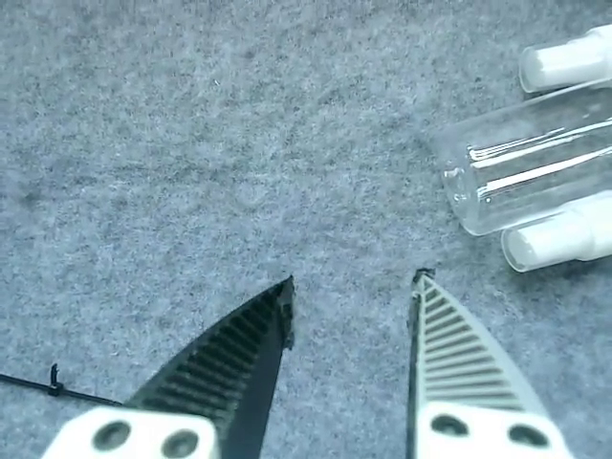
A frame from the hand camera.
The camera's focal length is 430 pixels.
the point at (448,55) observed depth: 0.187 m
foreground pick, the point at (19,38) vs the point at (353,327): the point at (353,327)
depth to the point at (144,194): 0.196 m
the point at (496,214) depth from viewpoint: 0.178 m
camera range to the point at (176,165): 0.195 m
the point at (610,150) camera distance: 0.175 m
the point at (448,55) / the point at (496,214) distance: 0.071 m
